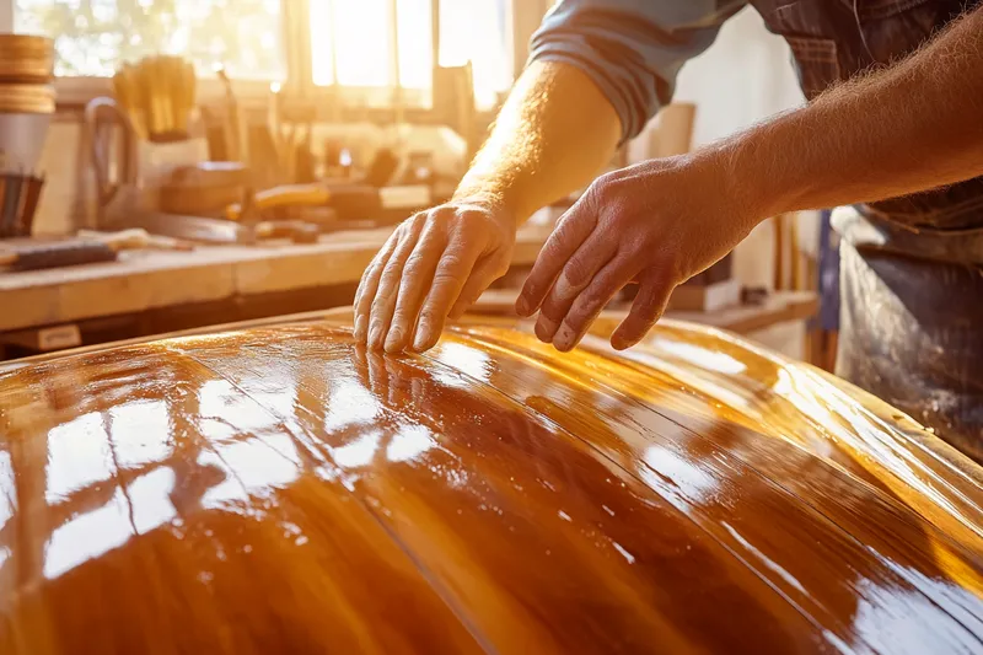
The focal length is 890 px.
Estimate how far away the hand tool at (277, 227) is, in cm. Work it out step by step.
Edges: (239, 229), (320, 231)
True span across the line of sight ≈ 23.4 cm
Apparent span = √((320 − 239)² + (231 − 229)²) = 81 px
Depth = focal length × true span ÷ apparent span = 890 × 23.4 ÷ 81 = 257.1 cm
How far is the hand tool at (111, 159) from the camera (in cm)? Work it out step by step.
Edges: (96, 97), (108, 205)
True span across the line of sight ≈ 35.6 cm
Apparent span = √((108 − 96)² + (205 − 97)²) = 109 px
Depth = focal length × true span ÷ apparent span = 890 × 35.6 ÷ 109 = 290.7 cm
